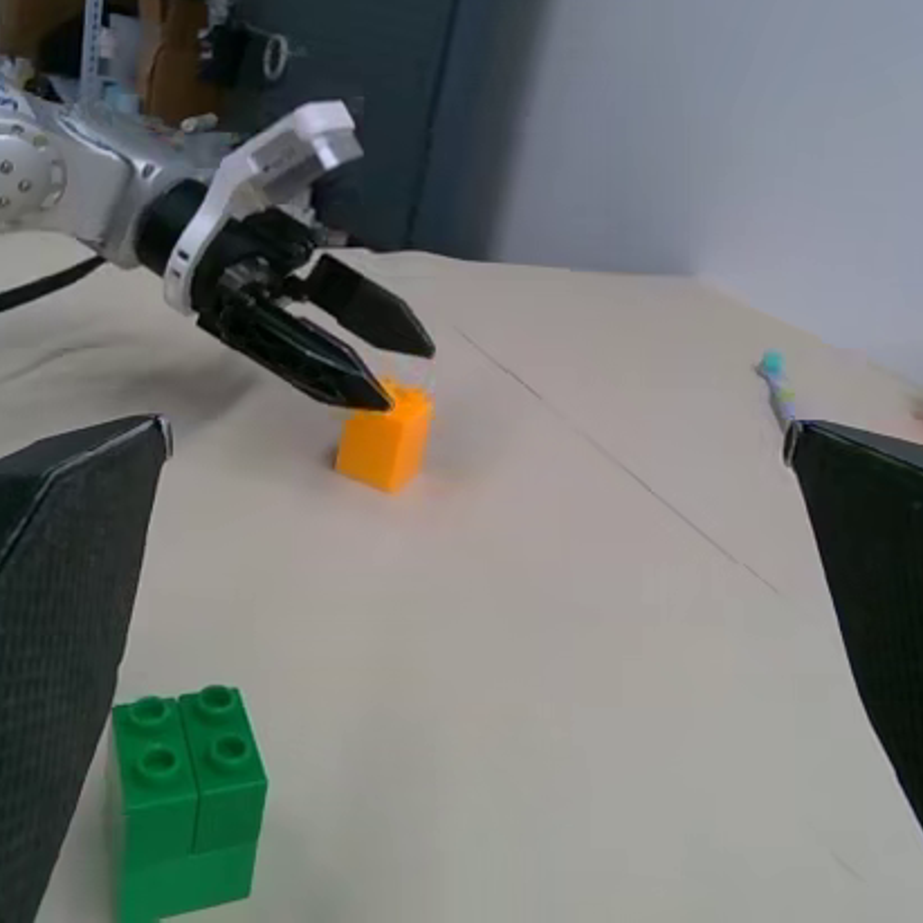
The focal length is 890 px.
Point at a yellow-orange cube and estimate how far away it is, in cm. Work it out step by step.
Pixel: (382, 445)
Edge pixels: (369, 483), (402, 385)
Size in pixels = √((402 - 369)² + (483 - 385)²) = 103 px
Actual size ≈ 4.6 cm
Distance from the camera = focal length · actual size / size in pixels = 890 · 4.6 / 103 = 39.7 cm
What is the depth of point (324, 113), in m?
0.373
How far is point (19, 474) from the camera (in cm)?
7.4
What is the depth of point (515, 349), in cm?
62.3
